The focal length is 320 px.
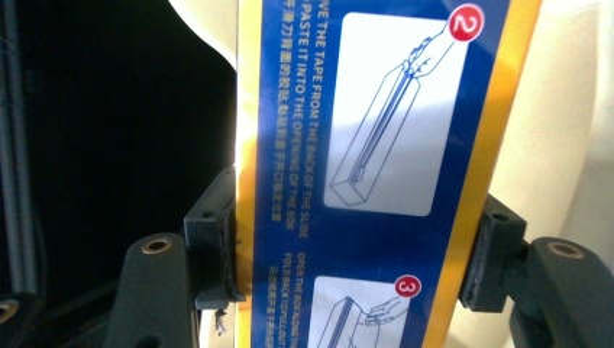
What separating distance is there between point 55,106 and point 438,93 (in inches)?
31.62

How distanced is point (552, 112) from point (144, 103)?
0.799 m

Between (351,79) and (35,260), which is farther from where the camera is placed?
(35,260)

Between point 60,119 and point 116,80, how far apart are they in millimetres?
142

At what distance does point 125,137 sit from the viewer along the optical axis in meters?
0.751

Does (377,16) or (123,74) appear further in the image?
(123,74)

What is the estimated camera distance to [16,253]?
65.2 cm

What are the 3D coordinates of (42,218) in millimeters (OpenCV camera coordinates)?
(-566, 96, 671)

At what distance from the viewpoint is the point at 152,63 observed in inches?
29.53

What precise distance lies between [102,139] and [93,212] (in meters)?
0.175

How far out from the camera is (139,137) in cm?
77.2

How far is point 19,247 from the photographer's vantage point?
0.652 m

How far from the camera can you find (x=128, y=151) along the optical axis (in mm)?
763

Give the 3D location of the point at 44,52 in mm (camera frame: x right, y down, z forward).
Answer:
(-513, -236, 612)

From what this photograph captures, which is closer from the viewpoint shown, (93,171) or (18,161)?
(18,161)

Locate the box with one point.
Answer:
(362, 145)

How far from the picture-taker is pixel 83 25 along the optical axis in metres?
0.648

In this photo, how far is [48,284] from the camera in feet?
2.341
